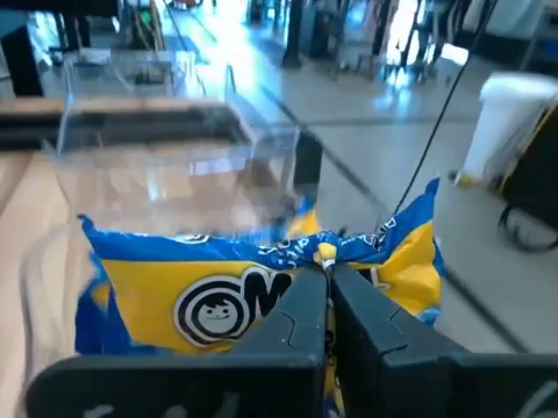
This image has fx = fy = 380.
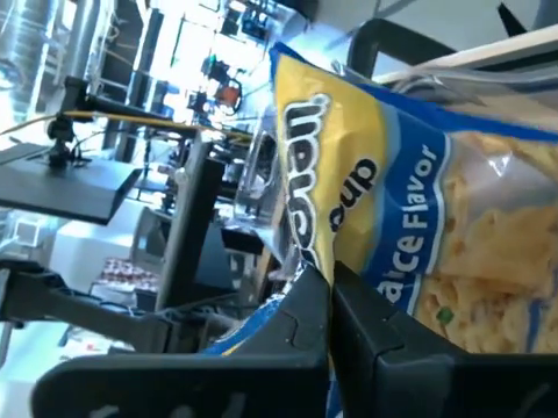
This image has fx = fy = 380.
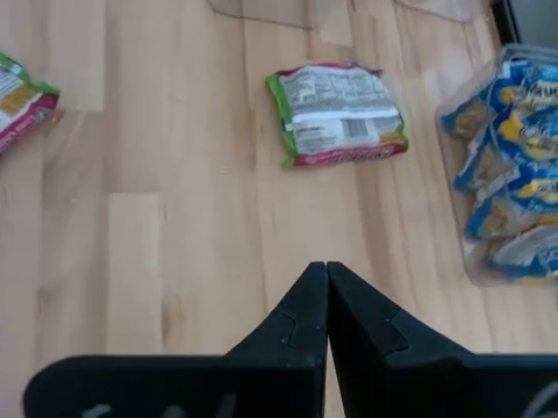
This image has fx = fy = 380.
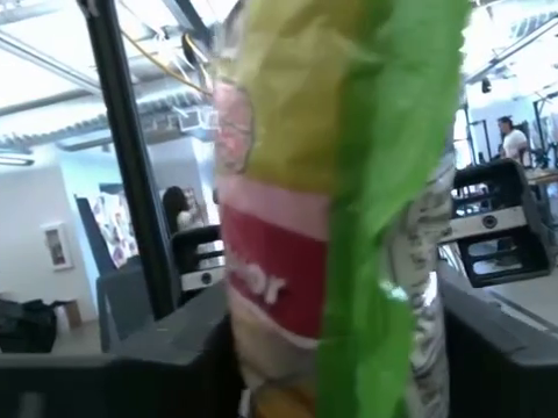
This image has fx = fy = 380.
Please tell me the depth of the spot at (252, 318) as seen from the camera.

0.07 m

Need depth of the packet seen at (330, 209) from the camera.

0.06 m

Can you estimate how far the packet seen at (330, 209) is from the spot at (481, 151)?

4.88 m

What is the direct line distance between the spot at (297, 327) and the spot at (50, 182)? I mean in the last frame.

5.05 m

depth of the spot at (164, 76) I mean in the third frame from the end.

4.16 m

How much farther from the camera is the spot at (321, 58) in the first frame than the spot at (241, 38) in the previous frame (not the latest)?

3.73 m

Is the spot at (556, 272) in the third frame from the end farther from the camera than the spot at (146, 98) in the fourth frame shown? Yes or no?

No

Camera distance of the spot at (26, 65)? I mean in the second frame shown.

3.54 m

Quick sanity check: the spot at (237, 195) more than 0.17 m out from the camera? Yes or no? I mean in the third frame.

Yes

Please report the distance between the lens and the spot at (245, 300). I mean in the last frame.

0.07 m

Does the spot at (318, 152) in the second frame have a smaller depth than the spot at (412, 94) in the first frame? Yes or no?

Yes

